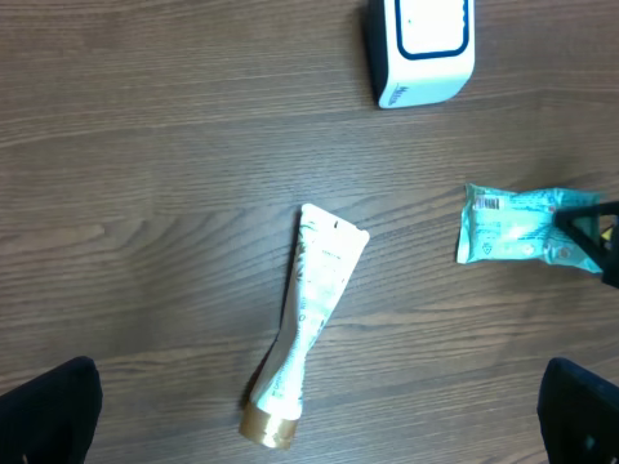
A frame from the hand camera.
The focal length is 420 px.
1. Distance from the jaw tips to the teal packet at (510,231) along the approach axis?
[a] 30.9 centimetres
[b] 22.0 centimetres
[a] 30.9 centimetres
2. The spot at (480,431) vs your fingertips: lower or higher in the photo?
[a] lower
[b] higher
[a] lower
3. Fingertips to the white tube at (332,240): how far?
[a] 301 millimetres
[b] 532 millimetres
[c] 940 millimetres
[a] 301 millimetres
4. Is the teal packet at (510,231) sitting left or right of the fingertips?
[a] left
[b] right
[b] right
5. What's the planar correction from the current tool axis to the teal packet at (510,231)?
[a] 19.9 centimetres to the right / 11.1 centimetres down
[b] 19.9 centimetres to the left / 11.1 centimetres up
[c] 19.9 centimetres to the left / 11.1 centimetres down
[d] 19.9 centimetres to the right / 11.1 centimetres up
[a] 19.9 centimetres to the right / 11.1 centimetres down
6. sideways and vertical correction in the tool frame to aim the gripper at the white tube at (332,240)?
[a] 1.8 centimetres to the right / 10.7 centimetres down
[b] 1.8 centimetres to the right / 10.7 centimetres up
[a] 1.8 centimetres to the right / 10.7 centimetres down
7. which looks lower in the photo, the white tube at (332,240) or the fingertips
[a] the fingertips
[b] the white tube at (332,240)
[a] the fingertips
